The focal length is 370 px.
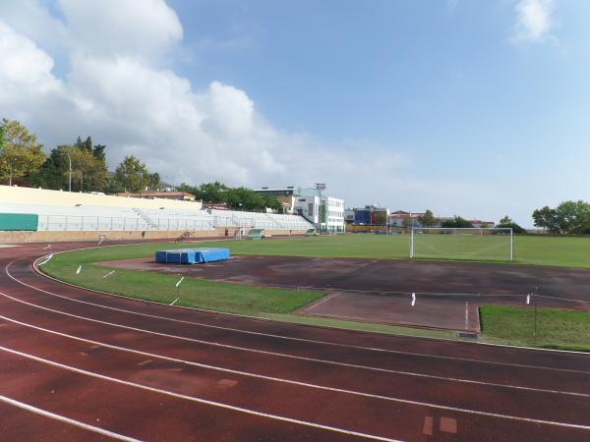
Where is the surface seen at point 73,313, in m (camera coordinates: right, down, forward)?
(-9.04, 3.79, 15.16)

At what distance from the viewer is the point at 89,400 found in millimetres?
7844

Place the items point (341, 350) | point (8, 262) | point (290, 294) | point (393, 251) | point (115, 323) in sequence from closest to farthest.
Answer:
point (341, 350)
point (115, 323)
point (290, 294)
point (8, 262)
point (393, 251)

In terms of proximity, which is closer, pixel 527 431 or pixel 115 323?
pixel 527 431

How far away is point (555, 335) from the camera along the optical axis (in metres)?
13.2

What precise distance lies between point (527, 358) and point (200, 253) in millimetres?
27559

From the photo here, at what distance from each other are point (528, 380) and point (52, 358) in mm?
12541

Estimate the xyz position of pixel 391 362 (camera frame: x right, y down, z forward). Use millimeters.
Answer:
(2698, 3957, 10352)

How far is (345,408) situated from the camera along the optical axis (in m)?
7.66

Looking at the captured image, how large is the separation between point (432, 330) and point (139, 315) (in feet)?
37.8

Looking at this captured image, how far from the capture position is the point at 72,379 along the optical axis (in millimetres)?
8859

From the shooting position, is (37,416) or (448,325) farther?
(448,325)

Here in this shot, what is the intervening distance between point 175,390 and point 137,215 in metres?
73.5

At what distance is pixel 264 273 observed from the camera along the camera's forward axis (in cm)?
2778

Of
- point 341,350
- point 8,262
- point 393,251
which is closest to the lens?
point 341,350

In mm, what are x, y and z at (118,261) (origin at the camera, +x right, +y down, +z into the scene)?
(-15998, 3699, 33688)

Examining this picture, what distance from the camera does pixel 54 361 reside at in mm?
9977

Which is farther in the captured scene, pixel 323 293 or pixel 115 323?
pixel 323 293

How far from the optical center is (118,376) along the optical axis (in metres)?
9.05

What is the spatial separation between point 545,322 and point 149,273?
2361cm

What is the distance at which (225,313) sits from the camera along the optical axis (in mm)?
15852

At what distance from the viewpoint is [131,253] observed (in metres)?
41.4

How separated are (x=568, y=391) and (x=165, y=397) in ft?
30.2
